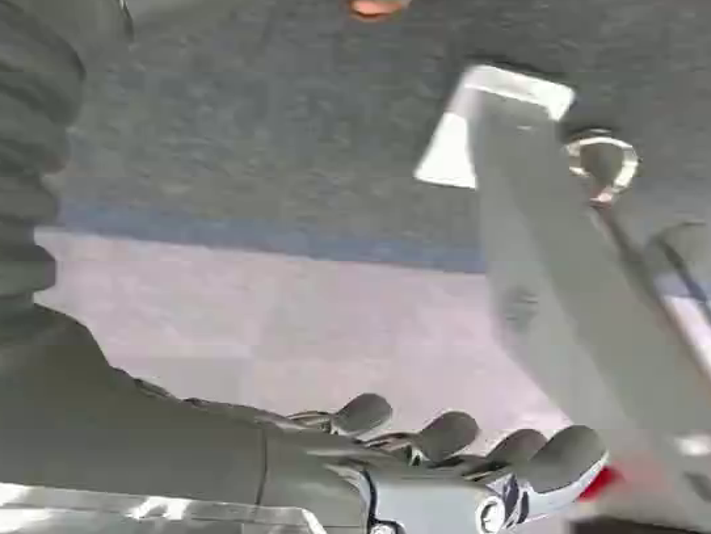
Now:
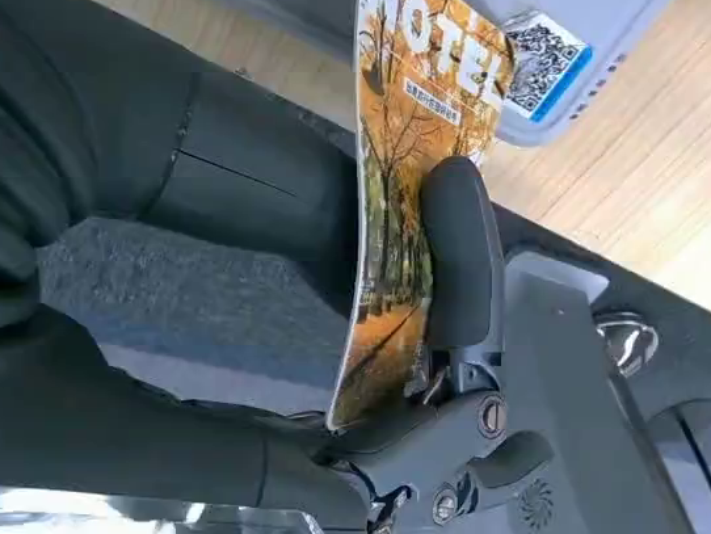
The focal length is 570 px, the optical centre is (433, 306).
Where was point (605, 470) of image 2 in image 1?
[582, 263]
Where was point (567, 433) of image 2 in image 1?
[540, 233]
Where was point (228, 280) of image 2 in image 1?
[176, 141]
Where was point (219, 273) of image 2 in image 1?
[164, 134]
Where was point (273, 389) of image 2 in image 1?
[251, 263]
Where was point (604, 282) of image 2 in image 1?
[568, 95]
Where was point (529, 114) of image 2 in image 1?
out of view
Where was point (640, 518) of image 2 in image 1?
[621, 302]
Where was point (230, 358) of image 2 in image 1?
[199, 234]
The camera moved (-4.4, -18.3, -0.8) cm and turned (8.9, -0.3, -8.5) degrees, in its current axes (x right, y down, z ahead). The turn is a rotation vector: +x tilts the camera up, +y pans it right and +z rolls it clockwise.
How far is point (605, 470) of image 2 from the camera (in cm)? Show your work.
In image 1: (582, 263)
Lens distortion: small
Without the rotation = (582, 263) rotated by (-8.9, 0.3, 8.5) degrees = (584, 374)
Disparity in y = 374 − 470 = -96 px
Pixels from centre = 374 − 306 = 68 px
Depth = (focal length × move down − pixels from centre × move ahead) / disparity = (570 × (-18.3) − 68 × (-0.8)) / (-96) = (-10431 − (-54.4)) / (-96) = -10376.6 / (-96) = 108.1 cm
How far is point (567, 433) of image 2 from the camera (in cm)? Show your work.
In image 1: (540, 233)
Lens distortion: small
Without the rotation = (540, 233) rotated by (-8.9, 0.3, 8.5) degrees = (546, 338)
Disparity in y = 338 − 433 = -95 px
Pixels from centre = 338 − 306 = 32 px
Depth = (focal length × move down − pixels from centre × move ahead) / disparity = (570 × (-18.3) − 32 × (-0.8)) / (-95) = (-10431 − (-25.6)) / (-95) = -10405.4 / (-95) = 109.5 cm
